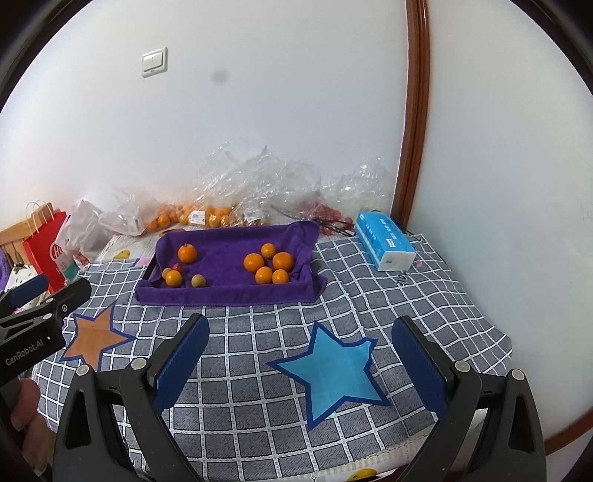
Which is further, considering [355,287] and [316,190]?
[316,190]

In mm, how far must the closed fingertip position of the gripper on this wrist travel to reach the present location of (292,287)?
257

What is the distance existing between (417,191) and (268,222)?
491 mm

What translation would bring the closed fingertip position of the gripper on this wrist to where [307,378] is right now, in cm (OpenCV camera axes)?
(0.9, 13.4, 14.7)

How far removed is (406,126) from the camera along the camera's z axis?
23.39 inches

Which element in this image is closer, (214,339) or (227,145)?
(214,339)

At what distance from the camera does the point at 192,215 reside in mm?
593

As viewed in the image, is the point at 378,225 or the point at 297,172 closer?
the point at 378,225

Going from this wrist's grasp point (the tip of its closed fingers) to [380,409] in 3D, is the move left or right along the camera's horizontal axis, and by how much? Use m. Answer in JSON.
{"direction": "right", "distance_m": 0.104}

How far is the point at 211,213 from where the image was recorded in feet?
1.944

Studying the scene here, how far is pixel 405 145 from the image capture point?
0.626 m

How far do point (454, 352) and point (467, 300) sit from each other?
0.671 ft

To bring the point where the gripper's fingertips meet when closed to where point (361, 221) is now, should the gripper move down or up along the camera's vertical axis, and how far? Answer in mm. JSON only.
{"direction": "up", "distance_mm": 112}

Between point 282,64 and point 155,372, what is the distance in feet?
2.279

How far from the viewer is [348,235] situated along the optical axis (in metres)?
0.575

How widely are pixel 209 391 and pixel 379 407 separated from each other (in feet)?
0.748

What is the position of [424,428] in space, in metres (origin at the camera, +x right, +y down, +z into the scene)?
(0.165, 0.233, 0.201)

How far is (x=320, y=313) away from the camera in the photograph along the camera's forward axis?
0.374m

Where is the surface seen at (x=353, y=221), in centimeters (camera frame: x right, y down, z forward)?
(15.0, -8.8, 63.4)

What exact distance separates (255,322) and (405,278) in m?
0.314

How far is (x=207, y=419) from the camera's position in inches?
8.46

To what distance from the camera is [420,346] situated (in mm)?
81

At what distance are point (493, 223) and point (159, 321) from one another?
703 millimetres

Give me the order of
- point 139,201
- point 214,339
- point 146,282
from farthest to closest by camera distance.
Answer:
point 139,201 > point 146,282 > point 214,339

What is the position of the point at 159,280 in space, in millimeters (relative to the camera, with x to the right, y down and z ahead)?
(-288, 56, 401)

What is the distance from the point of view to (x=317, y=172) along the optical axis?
0.665 m

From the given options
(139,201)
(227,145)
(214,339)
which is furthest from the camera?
(227,145)
